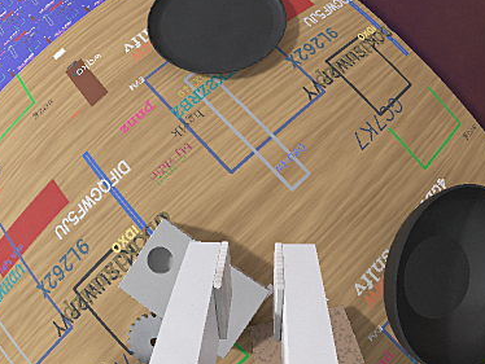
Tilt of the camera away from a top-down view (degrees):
12
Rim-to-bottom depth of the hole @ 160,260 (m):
0.011
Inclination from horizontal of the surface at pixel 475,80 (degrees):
90
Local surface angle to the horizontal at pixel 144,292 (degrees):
0
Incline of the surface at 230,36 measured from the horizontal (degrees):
0
